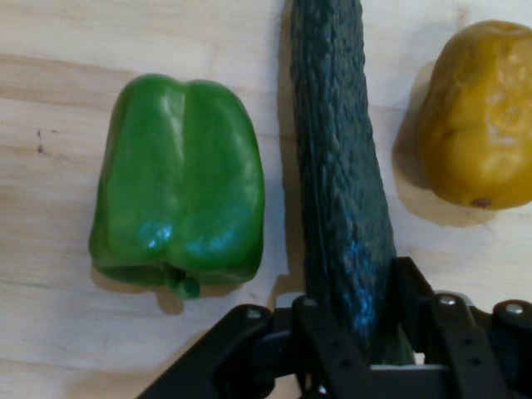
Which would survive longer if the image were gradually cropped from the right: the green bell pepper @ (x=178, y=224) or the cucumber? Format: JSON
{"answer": "the green bell pepper"}
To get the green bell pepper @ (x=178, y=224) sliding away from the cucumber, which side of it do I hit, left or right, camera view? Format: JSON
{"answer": "right"}
